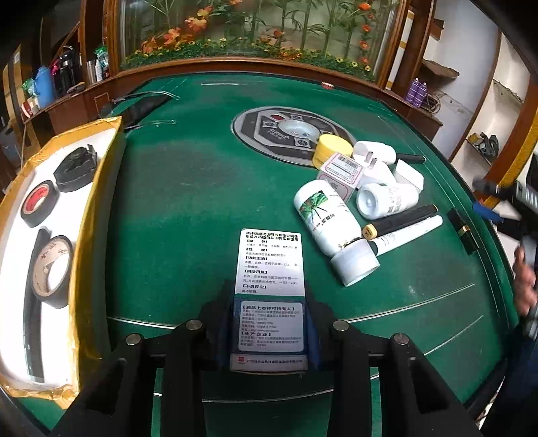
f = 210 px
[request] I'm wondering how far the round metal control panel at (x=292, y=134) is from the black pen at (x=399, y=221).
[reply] around 7.2 in
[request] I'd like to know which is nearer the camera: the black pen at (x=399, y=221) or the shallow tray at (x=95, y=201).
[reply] the shallow tray
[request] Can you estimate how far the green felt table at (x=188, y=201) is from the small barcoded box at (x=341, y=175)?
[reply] around 5.3 in
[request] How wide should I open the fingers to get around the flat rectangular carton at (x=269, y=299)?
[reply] around 1.3 in
